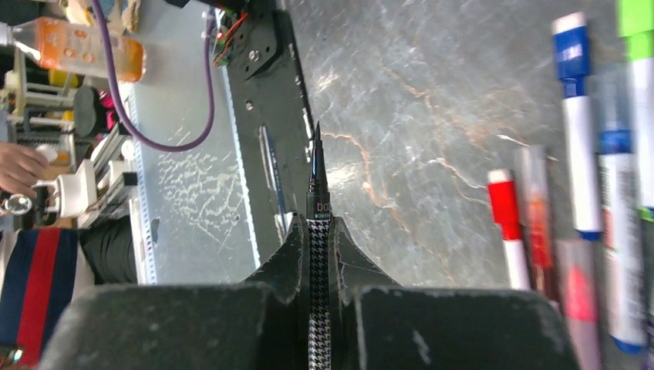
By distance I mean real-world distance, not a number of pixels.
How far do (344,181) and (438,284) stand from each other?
11.0 centimetres

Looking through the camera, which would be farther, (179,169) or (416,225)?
(179,169)

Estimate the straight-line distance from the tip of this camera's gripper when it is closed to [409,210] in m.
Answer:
0.11

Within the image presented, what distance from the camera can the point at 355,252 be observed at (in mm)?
100

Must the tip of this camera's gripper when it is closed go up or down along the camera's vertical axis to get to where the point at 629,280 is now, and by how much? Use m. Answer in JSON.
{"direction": "down", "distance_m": 0.027}

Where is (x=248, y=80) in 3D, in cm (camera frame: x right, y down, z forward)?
(-8.6, -11.9, 37.5)

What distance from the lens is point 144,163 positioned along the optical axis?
0.63m

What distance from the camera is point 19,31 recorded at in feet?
1.65

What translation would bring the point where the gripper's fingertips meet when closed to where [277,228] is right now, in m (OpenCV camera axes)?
(-0.048, 0.027, 0.198)

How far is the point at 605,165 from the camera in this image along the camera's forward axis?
15.6 centimetres

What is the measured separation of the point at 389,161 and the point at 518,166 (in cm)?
9.0

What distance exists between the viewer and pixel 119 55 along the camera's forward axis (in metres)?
0.57

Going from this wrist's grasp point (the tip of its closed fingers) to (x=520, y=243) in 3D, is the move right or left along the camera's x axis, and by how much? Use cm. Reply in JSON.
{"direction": "right", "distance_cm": 11.0}

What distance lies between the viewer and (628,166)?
0.15 meters

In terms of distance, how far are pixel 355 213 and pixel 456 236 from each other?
0.09 m

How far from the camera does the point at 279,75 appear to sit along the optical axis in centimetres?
33.9

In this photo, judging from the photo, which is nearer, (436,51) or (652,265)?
(652,265)

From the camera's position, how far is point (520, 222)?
0.610 feet

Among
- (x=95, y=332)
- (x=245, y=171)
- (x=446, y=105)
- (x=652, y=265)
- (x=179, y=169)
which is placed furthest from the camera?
(x=179, y=169)

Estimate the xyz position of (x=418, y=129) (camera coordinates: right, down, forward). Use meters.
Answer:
(0.065, -0.040, 0.234)

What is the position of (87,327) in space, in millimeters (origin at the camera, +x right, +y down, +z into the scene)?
(-23, 14, 32)

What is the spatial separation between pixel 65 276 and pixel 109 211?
0.22 m

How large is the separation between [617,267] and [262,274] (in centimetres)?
17.0

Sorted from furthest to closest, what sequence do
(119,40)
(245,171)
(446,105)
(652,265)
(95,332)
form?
(119,40) → (245,171) → (446,105) → (652,265) → (95,332)

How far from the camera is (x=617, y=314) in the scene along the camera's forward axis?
0.15 metres

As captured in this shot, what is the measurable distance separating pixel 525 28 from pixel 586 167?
0.276 feet
